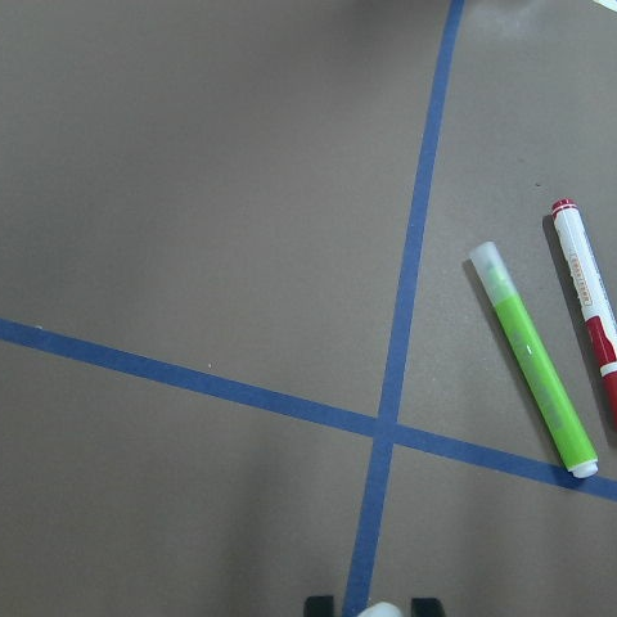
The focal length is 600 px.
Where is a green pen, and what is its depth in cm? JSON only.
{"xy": [579, 455], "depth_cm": 29.0}
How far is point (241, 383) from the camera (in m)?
0.286
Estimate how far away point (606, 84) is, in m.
0.436
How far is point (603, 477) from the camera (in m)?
0.295
